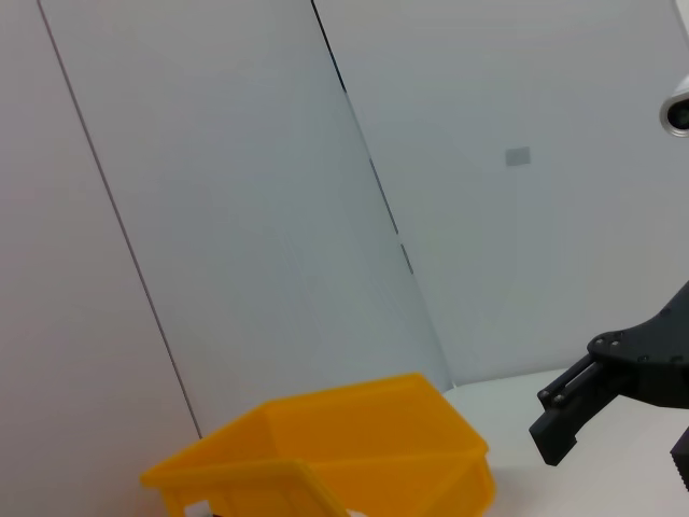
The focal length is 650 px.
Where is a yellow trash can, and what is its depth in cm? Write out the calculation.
Pixel: (381, 447)
Edge pixels: (192, 445), (486, 445)
Span in pixels = 486 - 192 = 294 px
Actual span ~ 24.0 cm
Depth = focal length * actual span / span in pixels = 650 * 24.0 / 294 = 53.1 cm
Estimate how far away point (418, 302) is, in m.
0.913
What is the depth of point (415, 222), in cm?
89.7
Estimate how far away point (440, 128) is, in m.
0.844
